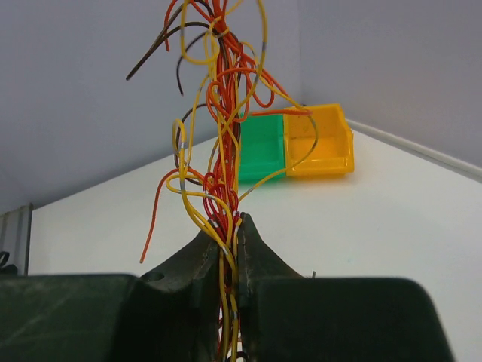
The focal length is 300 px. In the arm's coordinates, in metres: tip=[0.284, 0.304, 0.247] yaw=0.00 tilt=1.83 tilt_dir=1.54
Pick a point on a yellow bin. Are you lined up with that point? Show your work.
Yellow bin: pixel (332, 157)
Spot straight below the gripper: below the image
Error right in the image ≈ 0.141 m
Error up in the image ≈ 0.347 m
Image right, in the arm's axes = (cos(yaw), sin(yaw)) = (cos(0.00), sin(0.00)) = (1.000, 0.000)
Image up, in the arm's axes = (-sin(yaw), cos(yaw)) = (0.000, 1.000)
Move = error right · image right + error up · image up = 0.141 · (1.000, 0.000) + 0.347 · (0.000, 1.000) = (0.141, 0.347) m
New position = tip + move = (0.284, 0.304) + (0.141, 0.347) = (0.425, 0.651) m
Distance to move = √(0.141² + 0.347²) = 0.375 m
Lined up (within 0.02 m)? 0.375 ≥ 0.02, so no
